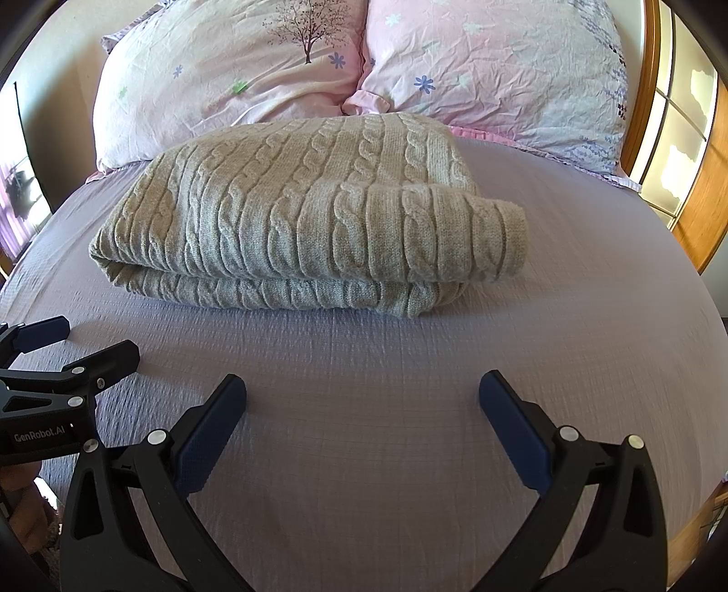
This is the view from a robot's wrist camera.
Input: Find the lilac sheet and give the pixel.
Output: (568, 296)
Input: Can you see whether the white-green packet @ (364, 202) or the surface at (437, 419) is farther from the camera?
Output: I can't find the white-green packet in this picture.
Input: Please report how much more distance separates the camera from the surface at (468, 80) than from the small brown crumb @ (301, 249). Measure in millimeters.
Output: I can't spot any small brown crumb.
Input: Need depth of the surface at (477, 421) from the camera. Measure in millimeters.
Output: I'd estimate 112 mm.
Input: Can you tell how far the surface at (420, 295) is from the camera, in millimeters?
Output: I'd say 125 mm.
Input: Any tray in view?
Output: No.
